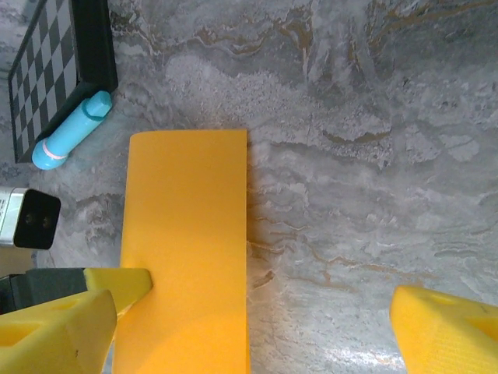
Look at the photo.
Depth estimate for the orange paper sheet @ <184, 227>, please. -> 8.4 inches
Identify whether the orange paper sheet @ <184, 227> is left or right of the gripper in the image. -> left
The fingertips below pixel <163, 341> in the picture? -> no
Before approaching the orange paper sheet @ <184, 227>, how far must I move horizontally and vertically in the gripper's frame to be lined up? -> 1.9 inches to the left, then 1.8 inches down
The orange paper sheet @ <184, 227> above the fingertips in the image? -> yes
